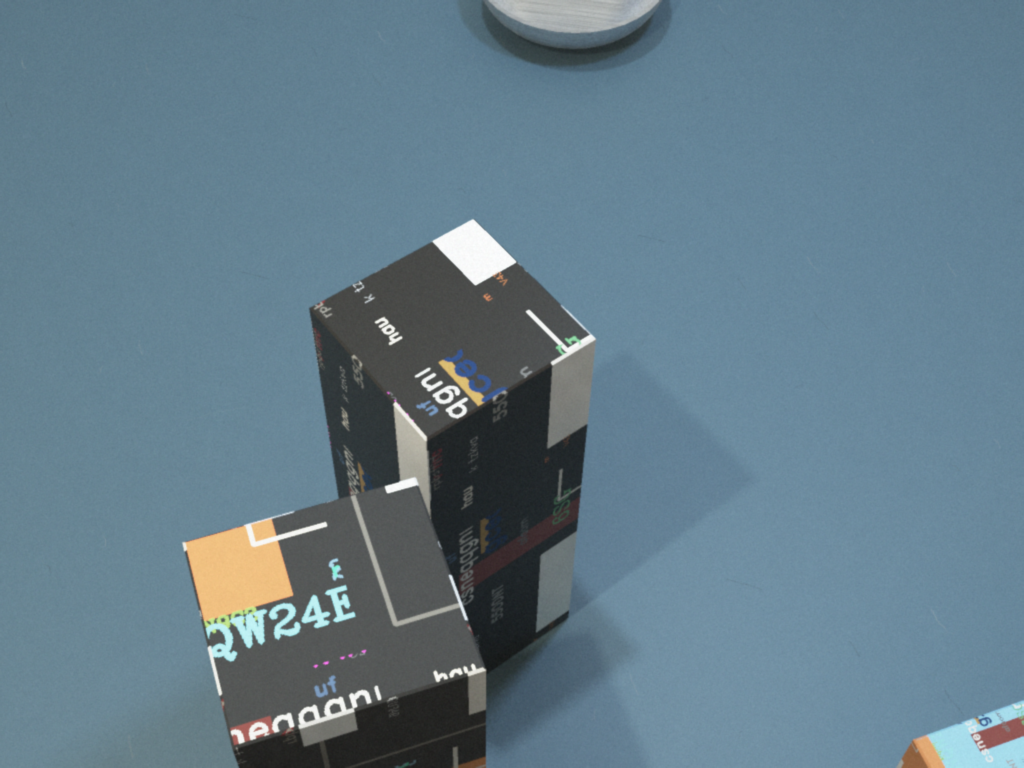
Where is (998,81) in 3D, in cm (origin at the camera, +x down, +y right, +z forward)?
(-18.1, 29.1, 84.6)

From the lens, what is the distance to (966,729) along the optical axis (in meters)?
0.499

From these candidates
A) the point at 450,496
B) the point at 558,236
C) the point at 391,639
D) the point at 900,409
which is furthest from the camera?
the point at 558,236

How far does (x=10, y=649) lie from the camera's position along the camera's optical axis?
614 millimetres

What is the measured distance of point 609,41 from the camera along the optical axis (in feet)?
2.735

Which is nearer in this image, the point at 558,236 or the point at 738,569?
the point at 738,569

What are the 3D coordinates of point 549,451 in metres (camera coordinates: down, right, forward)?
(0.024, 0.013, 0.504)

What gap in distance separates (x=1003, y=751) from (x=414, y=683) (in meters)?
0.227

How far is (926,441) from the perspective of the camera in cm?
68.8

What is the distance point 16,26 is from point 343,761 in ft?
2.012

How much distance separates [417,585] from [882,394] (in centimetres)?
36.6

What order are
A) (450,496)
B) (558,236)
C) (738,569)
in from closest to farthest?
(450,496) → (738,569) → (558,236)

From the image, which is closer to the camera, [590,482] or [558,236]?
[590,482]

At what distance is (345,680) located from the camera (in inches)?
15.47

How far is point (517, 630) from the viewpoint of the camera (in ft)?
1.963

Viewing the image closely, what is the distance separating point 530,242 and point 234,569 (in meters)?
0.384

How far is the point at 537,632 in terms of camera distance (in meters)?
0.615

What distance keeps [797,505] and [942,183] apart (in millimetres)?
239

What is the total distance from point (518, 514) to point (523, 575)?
0.163ft

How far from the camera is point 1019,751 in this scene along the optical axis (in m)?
0.494

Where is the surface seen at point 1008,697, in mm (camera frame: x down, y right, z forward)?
(135, 213, 608)

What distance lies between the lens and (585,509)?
66.2 centimetres
